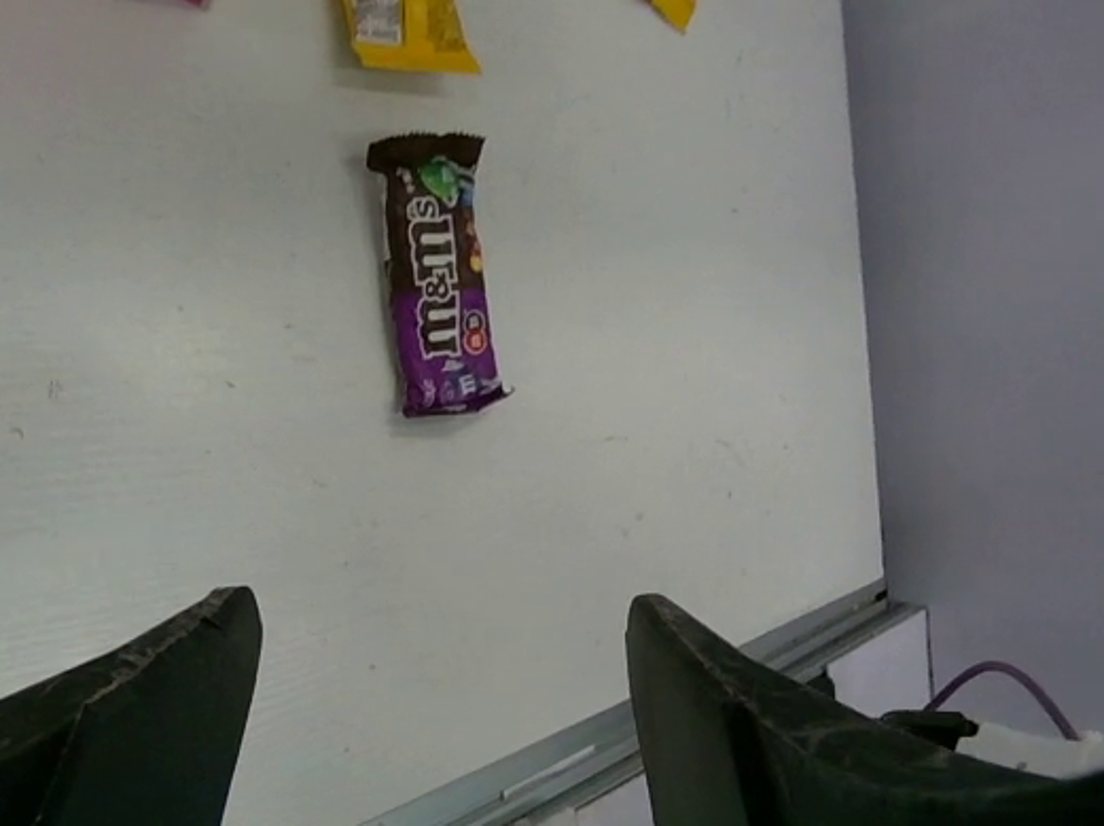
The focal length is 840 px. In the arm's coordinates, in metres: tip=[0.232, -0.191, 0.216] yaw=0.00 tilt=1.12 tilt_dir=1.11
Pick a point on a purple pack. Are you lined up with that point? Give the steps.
Purple pack: at (437, 270)
Going straight down, the gripper lands at: (77, 583)
Gap right in the image ≈ 0.143 m
Gap up in the image ≈ 0.141 m
Image right, in the arm's axes = (cos(yaw), sin(yaw)) = (cos(0.00), sin(0.00)) = (1.000, 0.000)
Image up, in the arm's axes = (-sin(yaw), cos(yaw)) = (0.000, 1.000)
Move = gap right × image right + gap up × image up = 0.143 × (1.000, 0.000) + 0.141 × (0.000, 1.000) = (0.143, 0.141) m
Goal = tip + move = (0.232, -0.191) + (0.143, 0.141) = (0.375, -0.050) m
Length of the move = √(0.143² + 0.141²) = 0.201 m
Lined up (within 0.02 m)? 0.201 ≥ 0.02, so no
